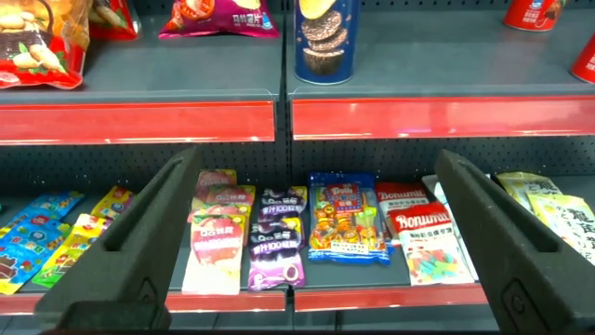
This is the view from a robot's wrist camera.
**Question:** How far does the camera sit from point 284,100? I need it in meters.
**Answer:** about 0.311 meters

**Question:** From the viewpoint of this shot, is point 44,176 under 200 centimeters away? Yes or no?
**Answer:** yes

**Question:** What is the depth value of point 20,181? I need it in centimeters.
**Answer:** about 74.7 centimeters

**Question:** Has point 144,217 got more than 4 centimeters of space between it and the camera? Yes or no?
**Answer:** yes

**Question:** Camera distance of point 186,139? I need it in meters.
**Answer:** about 0.303 meters

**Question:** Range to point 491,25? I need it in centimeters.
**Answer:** about 46.6 centimeters

